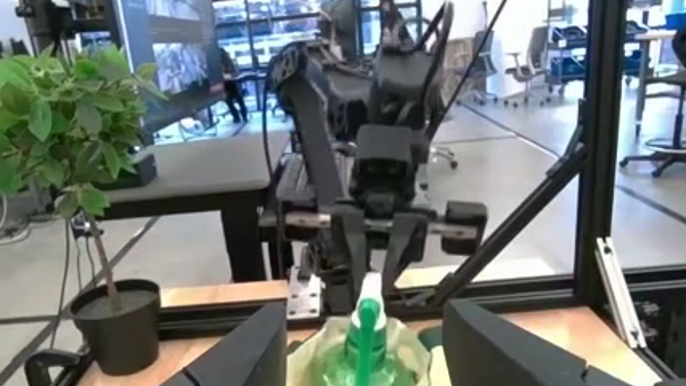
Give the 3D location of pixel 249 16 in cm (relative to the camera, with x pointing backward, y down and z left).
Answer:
(-469.4, -155.8, 83.6)

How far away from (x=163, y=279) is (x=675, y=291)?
8.716ft

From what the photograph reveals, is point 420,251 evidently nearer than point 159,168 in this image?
Yes

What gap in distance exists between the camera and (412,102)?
18.57 inches

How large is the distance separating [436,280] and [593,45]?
409 millimetres

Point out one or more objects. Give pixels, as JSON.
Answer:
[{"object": "green spray bottle", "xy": [367, 361]}]

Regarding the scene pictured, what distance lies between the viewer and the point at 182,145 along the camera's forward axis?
5.067 feet

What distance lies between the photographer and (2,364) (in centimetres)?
223.3

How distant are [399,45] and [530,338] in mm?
450

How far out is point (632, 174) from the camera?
4171mm

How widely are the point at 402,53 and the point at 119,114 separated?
0.327 meters

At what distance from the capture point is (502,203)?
3.468m

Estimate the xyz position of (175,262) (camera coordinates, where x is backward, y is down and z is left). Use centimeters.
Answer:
(-312.1, 43.0, 102.8)

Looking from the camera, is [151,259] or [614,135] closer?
[614,135]

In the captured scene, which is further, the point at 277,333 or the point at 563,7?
the point at 563,7

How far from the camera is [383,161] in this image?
1.477 ft

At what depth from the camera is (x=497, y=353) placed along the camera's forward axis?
81 mm

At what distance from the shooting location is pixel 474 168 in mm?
4338
